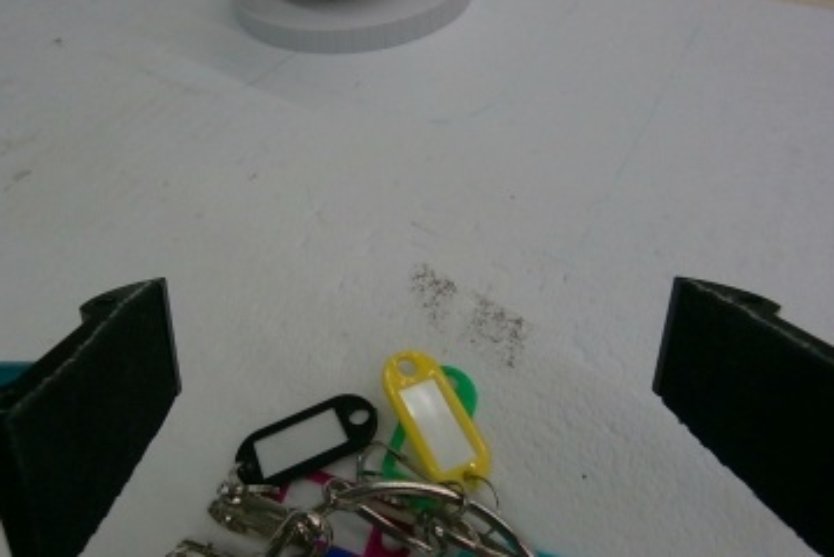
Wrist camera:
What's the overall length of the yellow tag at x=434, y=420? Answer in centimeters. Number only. 4.5
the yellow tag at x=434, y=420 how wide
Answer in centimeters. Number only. 2.0
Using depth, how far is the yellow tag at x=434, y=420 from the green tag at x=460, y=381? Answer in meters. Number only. 0.021
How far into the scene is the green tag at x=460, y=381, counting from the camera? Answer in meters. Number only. 0.172
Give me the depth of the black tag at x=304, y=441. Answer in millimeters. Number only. 162
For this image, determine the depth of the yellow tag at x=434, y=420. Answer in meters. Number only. 0.157
